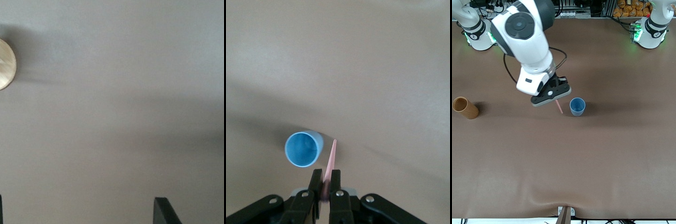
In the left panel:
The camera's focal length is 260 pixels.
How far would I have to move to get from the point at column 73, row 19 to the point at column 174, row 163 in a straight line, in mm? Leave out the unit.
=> 426
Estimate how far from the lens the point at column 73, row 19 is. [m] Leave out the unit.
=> 0.586
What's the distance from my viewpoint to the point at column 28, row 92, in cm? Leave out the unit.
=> 61.2
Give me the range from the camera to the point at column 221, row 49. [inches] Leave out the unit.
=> 24.1
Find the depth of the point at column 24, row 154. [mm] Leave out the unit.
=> 641
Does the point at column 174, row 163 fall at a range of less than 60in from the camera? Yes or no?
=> yes
